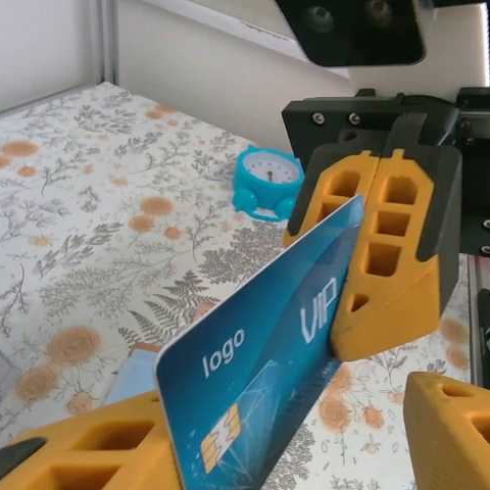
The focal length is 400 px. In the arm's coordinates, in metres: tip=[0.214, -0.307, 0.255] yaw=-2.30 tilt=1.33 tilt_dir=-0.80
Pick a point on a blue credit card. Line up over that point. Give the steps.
Blue credit card: at (242, 377)
Going straight down, the gripper lands at: (303, 410)
Error right in the image ≈ -0.017 m
Error up in the image ≈ -0.008 m (as if seen from straight overhead; perspective puts the point's pixel above the landing spot)
Image right, in the arm's axes = (cos(yaw), sin(yaw)) = (cos(-2.30), sin(-2.30)) = (-0.666, -0.746)
Image up, in the arm's axes = (-sin(yaw), cos(yaw)) = (0.746, -0.666)
Move = error right × image right + error up × image up = -0.017 × (-0.666, -0.746) + (-0.008) × (0.746, -0.666) = (0.005, 0.018) m
Goal = tip + move = (0.214, -0.307) + (0.005, 0.018) = (0.219, -0.289) m
Length of the move = √(0.005² + 0.018²) = 0.019 m
Lined up to begin with (within 0.02 m)? 0.019 < 0.02, so yes
